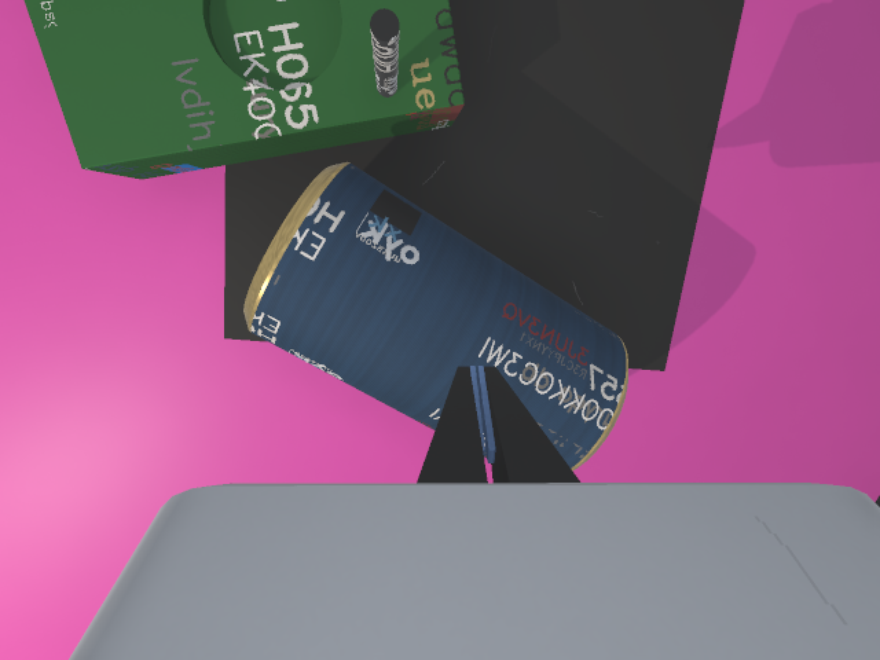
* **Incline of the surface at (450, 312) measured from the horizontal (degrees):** 17
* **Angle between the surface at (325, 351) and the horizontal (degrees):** 38
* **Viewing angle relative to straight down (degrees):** 14
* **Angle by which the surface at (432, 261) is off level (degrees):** 37
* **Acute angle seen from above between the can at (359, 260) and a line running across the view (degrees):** 32
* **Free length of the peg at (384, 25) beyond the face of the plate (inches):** 1.8
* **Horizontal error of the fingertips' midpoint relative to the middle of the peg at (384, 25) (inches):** 3.2
